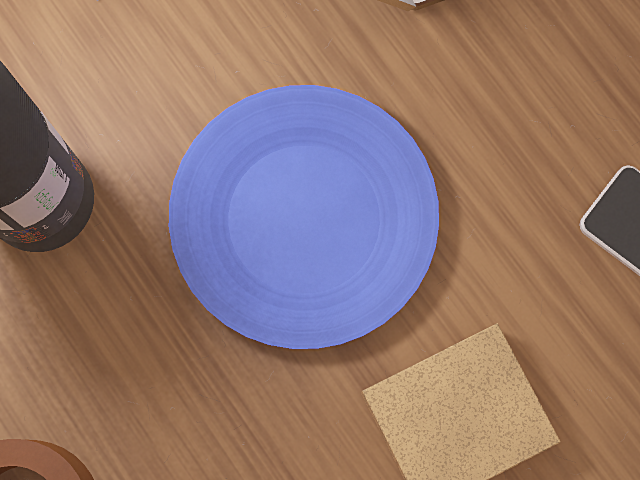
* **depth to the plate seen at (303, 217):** 88 centimeters
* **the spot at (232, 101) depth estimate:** 90 centimeters
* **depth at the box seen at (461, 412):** 82 centimeters
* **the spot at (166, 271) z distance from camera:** 87 centimeters
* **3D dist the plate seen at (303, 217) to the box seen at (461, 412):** 20 centimeters
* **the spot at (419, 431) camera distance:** 82 centimeters
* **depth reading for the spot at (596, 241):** 87 centimeters
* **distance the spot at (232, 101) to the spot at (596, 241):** 31 centimeters
